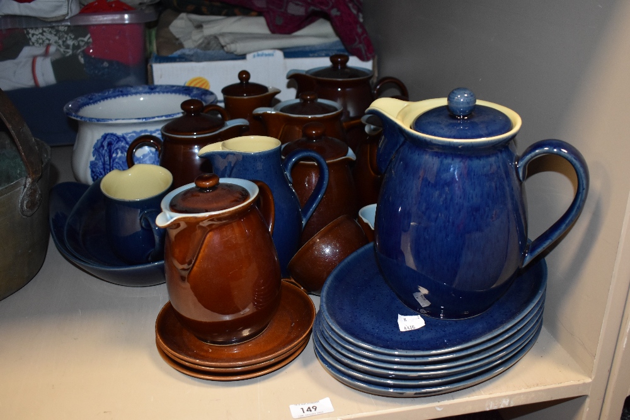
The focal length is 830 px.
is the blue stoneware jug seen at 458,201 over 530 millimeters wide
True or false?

False.

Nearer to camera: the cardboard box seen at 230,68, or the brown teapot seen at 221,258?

The nearer one is the brown teapot.

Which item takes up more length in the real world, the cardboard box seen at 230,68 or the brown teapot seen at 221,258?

The cardboard box wins.

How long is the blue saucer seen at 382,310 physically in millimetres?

My estimate is 214 millimeters.

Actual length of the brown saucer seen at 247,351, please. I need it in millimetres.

around 161 millimeters

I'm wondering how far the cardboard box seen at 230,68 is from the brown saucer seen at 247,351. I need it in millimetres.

Around 747 millimeters.

